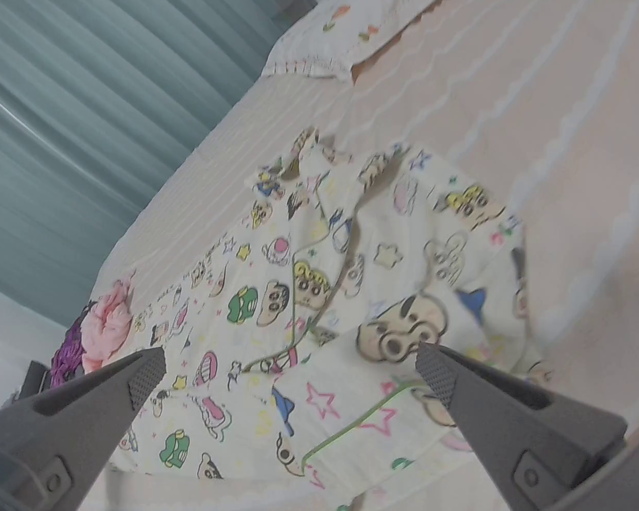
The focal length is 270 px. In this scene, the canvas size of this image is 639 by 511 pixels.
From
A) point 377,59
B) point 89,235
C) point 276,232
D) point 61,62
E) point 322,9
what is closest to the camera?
point 276,232

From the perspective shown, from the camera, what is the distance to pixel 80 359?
2.024 ft

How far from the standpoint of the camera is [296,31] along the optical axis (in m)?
0.682

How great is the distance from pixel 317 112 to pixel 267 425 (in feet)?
1.606

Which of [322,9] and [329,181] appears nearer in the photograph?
[329,181]

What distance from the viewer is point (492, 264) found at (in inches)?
6.11

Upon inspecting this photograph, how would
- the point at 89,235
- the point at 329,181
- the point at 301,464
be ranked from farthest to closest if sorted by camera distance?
the point at 89,235
the point at 329,181
the point at 301,464

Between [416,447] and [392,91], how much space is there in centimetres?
41.0

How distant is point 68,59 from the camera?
82.0cm

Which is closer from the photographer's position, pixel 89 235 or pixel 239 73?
pixel 239 73

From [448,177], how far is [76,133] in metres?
1.887

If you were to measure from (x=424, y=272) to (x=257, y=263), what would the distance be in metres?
0.214

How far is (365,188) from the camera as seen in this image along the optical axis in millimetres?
250

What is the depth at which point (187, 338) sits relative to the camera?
1.134 feet

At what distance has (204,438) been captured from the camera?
0.234 meters

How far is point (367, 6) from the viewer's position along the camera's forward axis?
1.298 feet

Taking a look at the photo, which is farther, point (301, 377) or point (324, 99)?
point (324, 99)

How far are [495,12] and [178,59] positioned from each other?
1.522m

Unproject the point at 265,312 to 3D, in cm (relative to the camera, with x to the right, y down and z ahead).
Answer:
(-5.6, 6.1, 27.7)

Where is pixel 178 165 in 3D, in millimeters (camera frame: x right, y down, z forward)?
(-886, -556, 1469)

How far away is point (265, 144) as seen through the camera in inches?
21.78

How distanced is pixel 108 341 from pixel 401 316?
0.656 meters

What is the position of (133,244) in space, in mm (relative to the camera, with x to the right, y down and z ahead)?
(-791, -27, 980)
